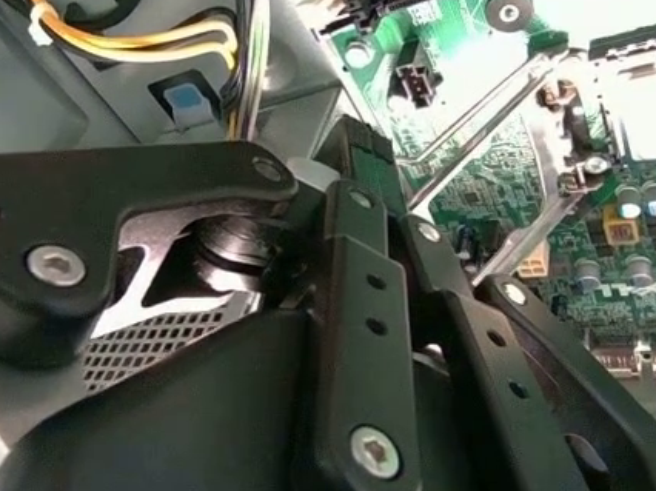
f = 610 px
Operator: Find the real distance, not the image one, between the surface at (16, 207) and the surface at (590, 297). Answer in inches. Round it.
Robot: About 9 inches.
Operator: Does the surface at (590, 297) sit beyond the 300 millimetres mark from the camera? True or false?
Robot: False.
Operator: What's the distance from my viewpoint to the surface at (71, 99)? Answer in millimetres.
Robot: About 228 millimetres.
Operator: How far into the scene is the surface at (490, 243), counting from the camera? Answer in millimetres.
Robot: About 224 millimetres.
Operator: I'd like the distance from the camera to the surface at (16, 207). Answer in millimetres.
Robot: About 79 millimetres.
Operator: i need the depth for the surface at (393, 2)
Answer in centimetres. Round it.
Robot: About 16 centimetres.
